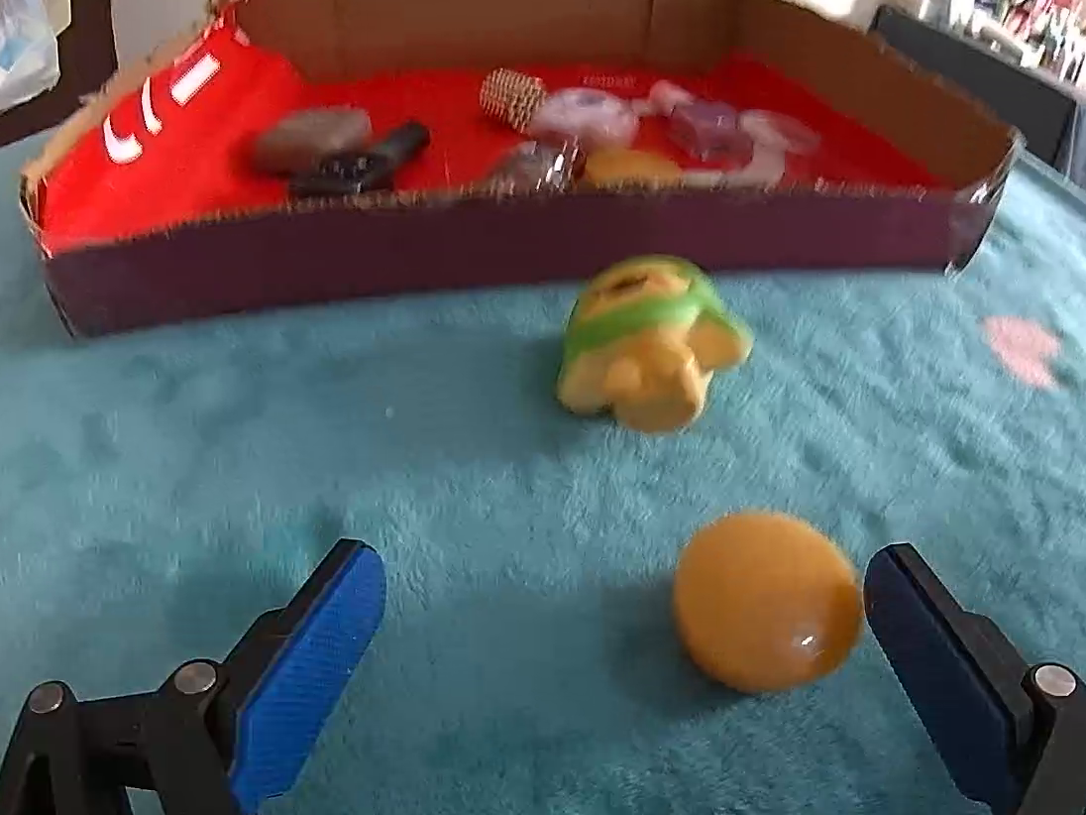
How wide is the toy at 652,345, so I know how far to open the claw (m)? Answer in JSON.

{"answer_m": 0.042}

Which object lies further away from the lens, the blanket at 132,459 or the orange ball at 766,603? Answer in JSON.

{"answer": "blanket"}

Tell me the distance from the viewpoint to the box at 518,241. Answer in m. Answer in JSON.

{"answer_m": 0.172}

